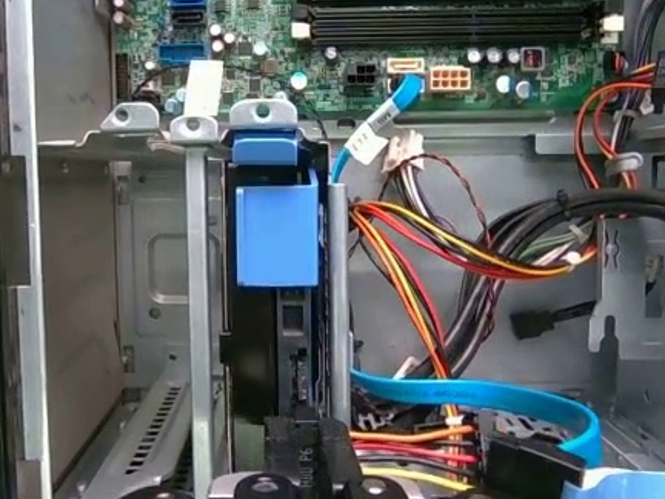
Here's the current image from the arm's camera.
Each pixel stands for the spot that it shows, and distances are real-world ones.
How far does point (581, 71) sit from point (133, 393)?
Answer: Approximately 27.4cm.
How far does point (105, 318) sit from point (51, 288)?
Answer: Approximately 7.1cm.
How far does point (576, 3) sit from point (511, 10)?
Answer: Approximately 3.1cm.
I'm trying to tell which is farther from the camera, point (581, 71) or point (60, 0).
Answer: Point (581, 71).
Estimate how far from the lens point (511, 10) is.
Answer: Approximately 28.8cm.
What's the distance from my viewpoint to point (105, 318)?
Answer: Approximately 28.0cm.
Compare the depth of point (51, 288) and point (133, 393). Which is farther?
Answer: Point (133, 393).
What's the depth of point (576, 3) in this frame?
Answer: Approximately 29.1cm.
